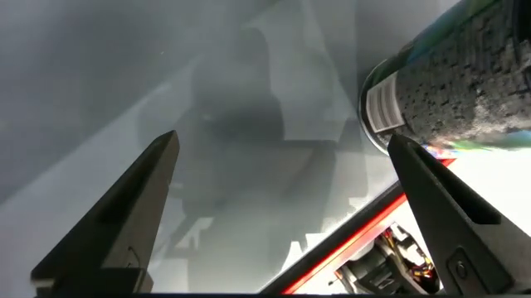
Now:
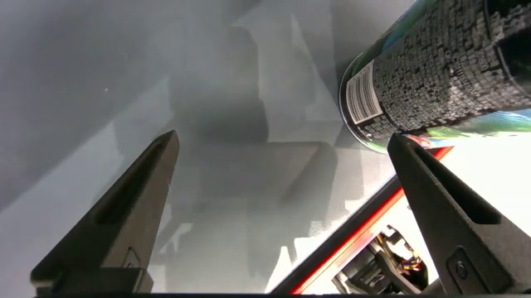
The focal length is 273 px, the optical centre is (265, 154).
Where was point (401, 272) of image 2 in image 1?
[412, 278]
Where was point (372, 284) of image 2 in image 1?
[381, 287]
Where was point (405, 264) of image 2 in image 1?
[416, 270]
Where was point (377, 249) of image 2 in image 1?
[388, 252]
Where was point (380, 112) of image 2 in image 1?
[402, 123]
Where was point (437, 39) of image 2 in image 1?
[464, 59]
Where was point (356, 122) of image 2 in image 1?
[376, 130]
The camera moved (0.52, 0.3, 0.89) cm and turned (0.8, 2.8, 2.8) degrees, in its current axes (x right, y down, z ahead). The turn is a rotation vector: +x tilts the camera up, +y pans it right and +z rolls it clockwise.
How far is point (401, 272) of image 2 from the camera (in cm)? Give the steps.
Match in image 1: (412, 278)
Lens distortion: small
With the camera's turn undone = (412, 278) rotated by (-0.8, -2.8, -2.8) degrees = (402, 273)
Parallax in x = 402 - 401 = 1 px, too small to triangulate
Depth ≈ 95.2 cm
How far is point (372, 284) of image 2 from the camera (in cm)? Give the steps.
Match in image 1: (381, 287)
Lens distortion: small
With the camera's turn undone = (381, 287) rotated by (-0.8, -2.8, -2.8) degrees = (373, 284)
Parallax in x = 373 - 372 = 1 px, too small to triangulate
Depth ≈ 90.4 cm
